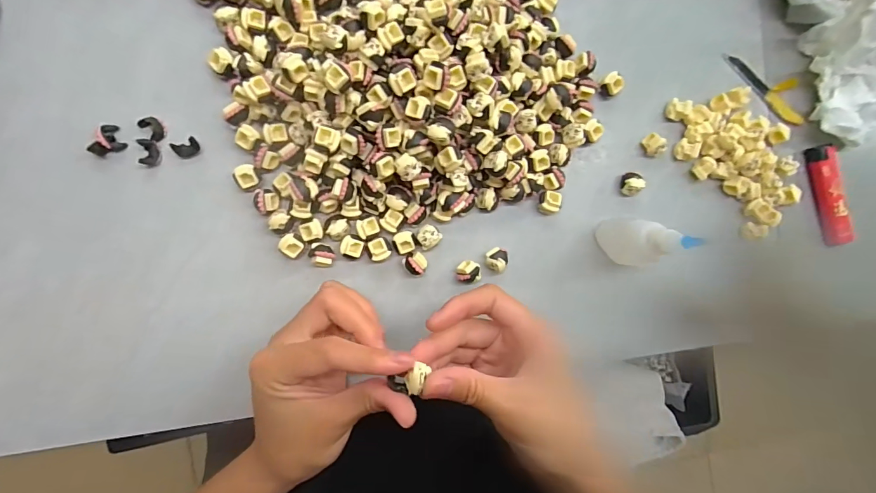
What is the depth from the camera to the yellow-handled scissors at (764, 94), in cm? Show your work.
Edges: (730, 55), (795, 125)
True size parallel to the image plane ≈ 7.4 cm
Apparent size = sqrt((795 - 730)^2 + (125 - 55)^2) = 96 px
Focal length ≈ 410 px
Depth = focal length * true size / apparent size = 410 * 7.4 / 96 = 31.6 cm
